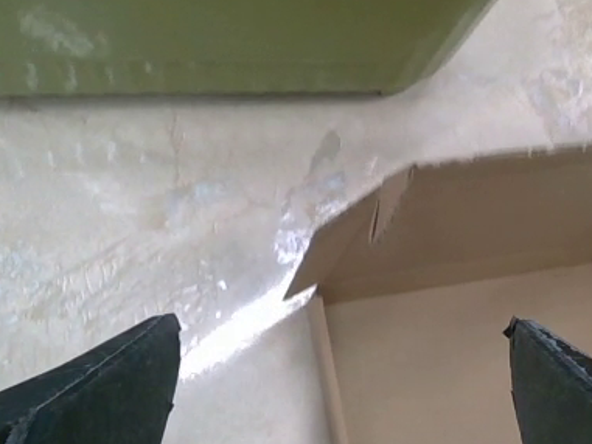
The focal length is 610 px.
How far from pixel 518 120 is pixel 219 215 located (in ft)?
0.71

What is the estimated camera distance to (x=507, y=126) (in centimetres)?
40.8

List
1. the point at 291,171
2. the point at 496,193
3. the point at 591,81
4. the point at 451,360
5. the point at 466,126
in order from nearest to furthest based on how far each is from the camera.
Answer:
the point at 496,193 < the point at 451,360 < the point at 291,171 < the point at 466,126 < the point at 591,81

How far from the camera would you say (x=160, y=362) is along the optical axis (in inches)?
5.44

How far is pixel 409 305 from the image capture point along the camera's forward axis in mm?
356

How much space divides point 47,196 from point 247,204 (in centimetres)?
10.8

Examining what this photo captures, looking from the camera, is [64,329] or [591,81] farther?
[591,81]

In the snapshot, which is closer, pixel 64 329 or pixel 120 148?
pixel 64 329

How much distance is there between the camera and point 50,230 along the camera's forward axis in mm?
342

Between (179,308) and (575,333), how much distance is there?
243 millimetres

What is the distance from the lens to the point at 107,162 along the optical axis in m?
0.36

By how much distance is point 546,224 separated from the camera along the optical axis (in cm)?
28.1

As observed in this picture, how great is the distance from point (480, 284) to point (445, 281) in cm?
2.8

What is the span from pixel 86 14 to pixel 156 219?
0.12m

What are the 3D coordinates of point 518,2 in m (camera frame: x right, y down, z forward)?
(0.170, -0.168, 0.446)

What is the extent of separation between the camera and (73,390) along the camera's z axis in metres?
0.10

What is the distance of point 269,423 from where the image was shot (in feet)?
1.06

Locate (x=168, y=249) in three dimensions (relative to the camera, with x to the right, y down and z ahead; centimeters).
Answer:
(-6.9, 1.5, 34.8)

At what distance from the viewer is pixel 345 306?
0.35m

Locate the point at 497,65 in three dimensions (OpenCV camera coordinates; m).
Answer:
(0.146, -0.113, 0.424)

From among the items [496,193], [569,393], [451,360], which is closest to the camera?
[569,393]

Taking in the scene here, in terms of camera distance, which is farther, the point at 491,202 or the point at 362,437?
the point at 362,437

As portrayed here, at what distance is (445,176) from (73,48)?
0.19 m
